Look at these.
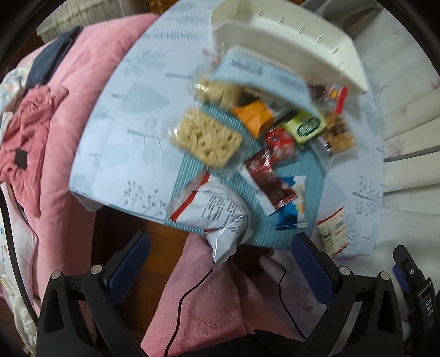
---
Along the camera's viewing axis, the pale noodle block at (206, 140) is 21cm out.
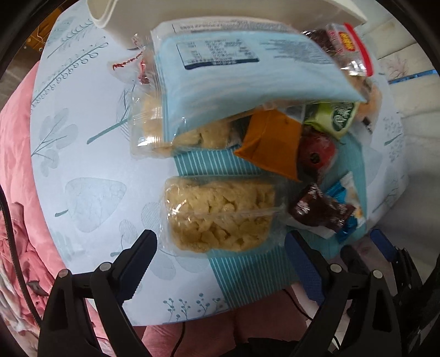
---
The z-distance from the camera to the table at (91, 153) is 13cm.
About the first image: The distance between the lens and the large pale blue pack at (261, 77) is 18cm.
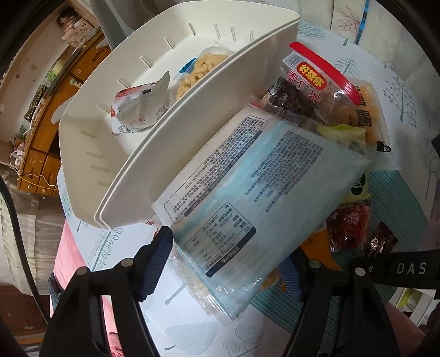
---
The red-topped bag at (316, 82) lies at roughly 10cm from the camera.
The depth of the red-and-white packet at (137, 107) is 16cm.
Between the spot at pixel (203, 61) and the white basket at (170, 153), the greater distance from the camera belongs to the spot at pixel (203, 61).
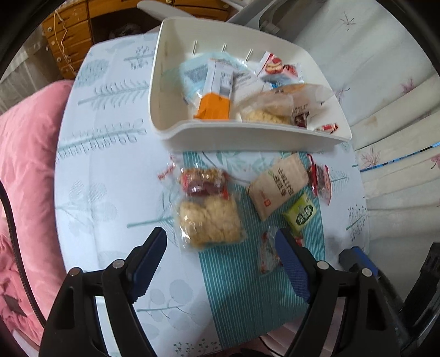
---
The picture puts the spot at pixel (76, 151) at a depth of 18cm.
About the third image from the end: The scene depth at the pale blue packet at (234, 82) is 7cm.
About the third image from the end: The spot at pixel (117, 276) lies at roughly 6cm from the camera.
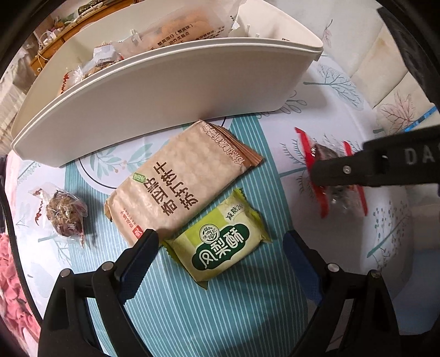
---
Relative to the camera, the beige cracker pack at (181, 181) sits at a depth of 11cm.
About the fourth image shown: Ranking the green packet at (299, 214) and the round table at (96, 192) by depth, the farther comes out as the green packet.
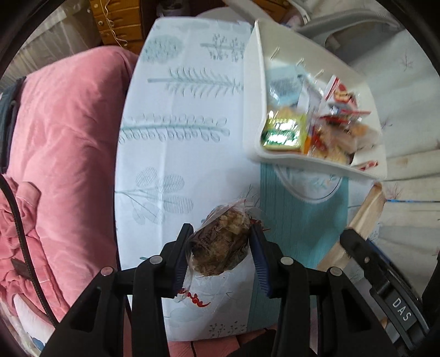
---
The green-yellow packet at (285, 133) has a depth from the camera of 19cm.
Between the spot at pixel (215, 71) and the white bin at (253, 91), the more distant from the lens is the spot at pixel (215, 71).
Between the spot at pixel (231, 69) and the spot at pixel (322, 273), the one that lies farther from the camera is the spot at pixel (231, 69).
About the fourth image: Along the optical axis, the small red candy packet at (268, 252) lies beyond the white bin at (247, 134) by 5cm.
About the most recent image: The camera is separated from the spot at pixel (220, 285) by 22cm.
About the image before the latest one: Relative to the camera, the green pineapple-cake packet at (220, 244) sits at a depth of 11cm.
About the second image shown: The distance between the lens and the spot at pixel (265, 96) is 7cm.
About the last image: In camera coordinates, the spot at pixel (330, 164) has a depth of 18cm.
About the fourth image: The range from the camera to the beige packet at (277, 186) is 24cm.
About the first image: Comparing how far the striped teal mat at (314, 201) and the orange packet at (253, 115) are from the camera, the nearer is the orange packet.
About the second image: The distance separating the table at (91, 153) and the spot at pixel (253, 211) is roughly 16cm.
